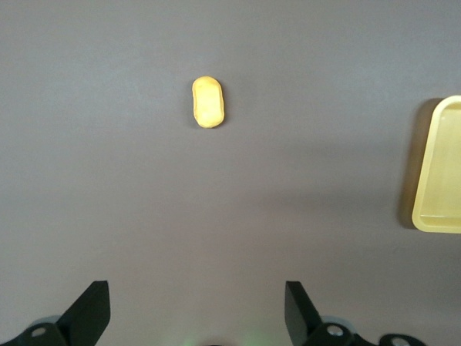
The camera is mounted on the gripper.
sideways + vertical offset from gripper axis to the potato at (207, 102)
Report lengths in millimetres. left by 6 mm / up by 181 mm
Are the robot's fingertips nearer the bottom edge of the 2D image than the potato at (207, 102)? yes
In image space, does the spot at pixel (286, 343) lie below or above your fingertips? below
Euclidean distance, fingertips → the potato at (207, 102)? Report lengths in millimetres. 418 mm
